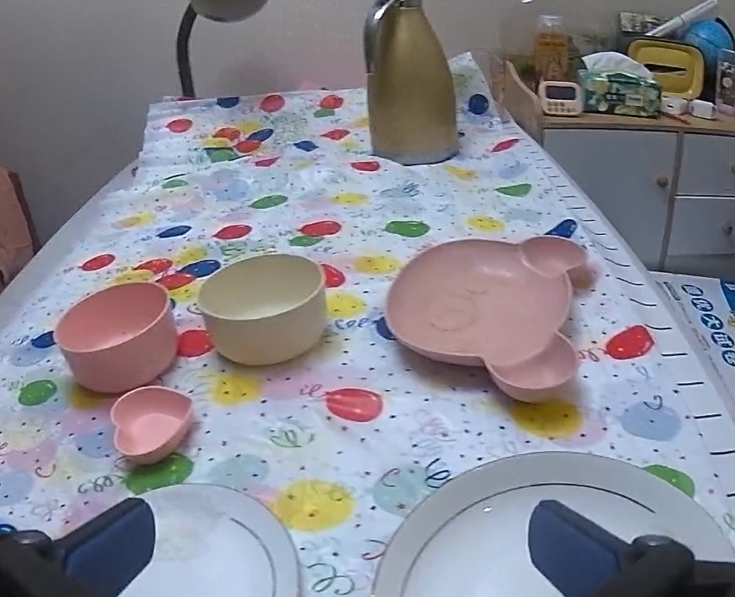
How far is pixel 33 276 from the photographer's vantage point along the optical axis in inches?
27.12

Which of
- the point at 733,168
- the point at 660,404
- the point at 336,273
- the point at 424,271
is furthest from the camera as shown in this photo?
the point at 733,168

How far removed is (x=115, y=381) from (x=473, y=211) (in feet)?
1.467

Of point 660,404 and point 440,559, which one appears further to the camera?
point 660,404

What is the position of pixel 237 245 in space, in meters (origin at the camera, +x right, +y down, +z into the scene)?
(-0.153, -0.064, 0.676)

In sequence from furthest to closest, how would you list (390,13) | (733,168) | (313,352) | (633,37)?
(633,37)
(733,168)
(390,13)
(313,352)

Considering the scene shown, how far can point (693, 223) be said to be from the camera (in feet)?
3.457

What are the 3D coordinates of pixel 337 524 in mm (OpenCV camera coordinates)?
(-18, 136, 334)

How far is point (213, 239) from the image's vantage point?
69.7 cm

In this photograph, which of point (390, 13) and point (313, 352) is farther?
point (390, 13)

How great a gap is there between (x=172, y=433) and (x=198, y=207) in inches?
18.86

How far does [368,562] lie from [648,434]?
0.702 ft

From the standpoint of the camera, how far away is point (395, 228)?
0.674m

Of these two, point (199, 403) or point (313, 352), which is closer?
point (199, 403)

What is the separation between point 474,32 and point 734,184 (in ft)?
2.076

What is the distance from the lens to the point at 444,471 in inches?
14.30

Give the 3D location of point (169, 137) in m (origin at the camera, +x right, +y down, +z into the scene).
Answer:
(-0.363, -0.308, 1.018)

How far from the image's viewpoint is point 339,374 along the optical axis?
45.5 cm

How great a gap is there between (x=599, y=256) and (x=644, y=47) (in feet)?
2.474

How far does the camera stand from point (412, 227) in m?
0.674

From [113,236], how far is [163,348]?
0.367m

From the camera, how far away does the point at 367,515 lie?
33.9cm

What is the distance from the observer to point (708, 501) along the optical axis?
1.002 feet
